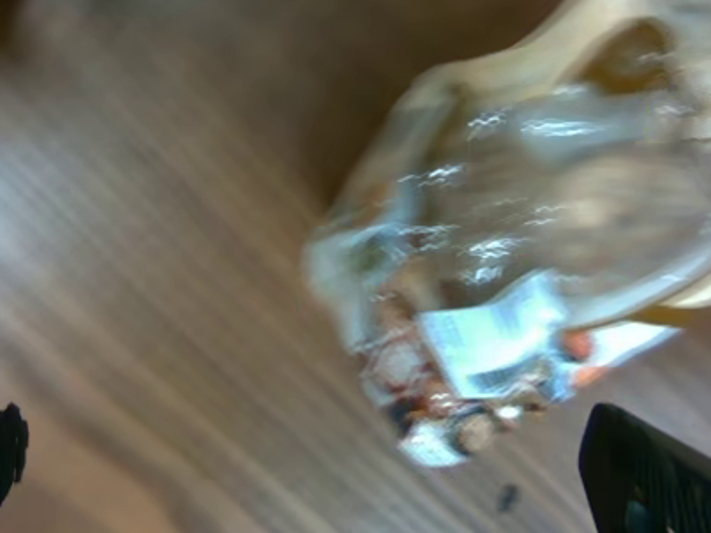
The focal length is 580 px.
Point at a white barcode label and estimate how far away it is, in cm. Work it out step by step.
Location: (491, 337)
Opposite edges: (440, 363), (566, 317)
Apparent size = √((566 − 440)² + (363 − 317)²) = 134 px
Real size ≈ 4.4 cm
Depth = focal length × real size / apparent size = 580 × 4.4 / 134 = 19.0 cm
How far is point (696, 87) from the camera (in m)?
0.151
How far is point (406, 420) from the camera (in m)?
0.202
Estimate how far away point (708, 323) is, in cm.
20.8
